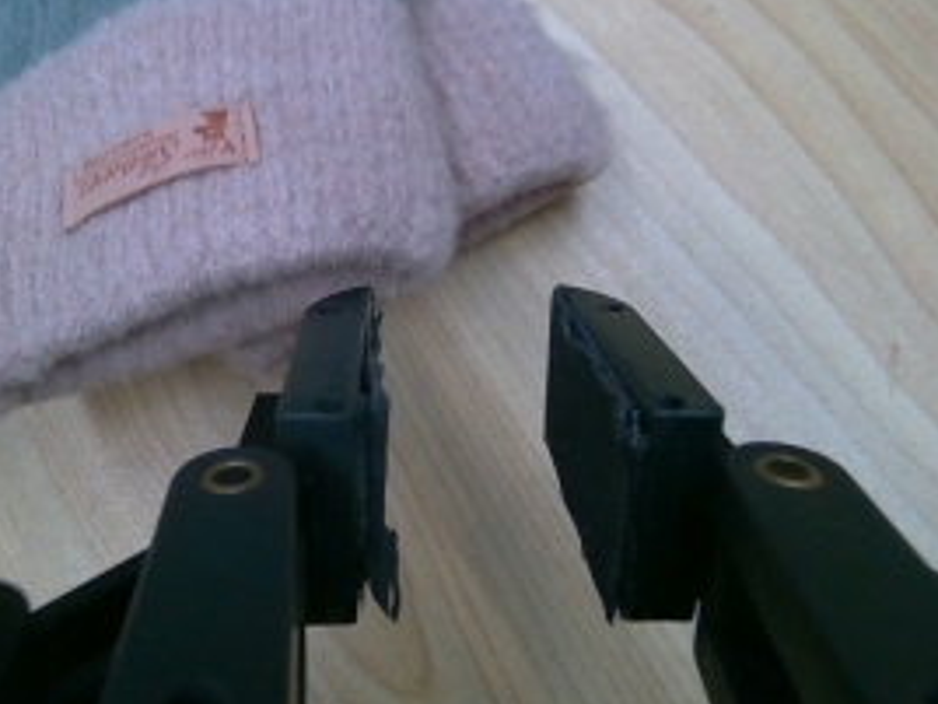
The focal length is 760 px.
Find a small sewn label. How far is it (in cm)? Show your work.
Location: (201, 141)
Opposite edges: (64, 194), (255, 125)
Size in pixels = √((255 - 64)² + (194 - 125)²) = 203 px
True size ≈ 3.1 cm
Depth = focal length × true size / size in pixels = 760 × 3.1 / 203 = 11.6 cm
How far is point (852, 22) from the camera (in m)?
0.15
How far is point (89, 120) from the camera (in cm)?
11.8
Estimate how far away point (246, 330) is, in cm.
11.7
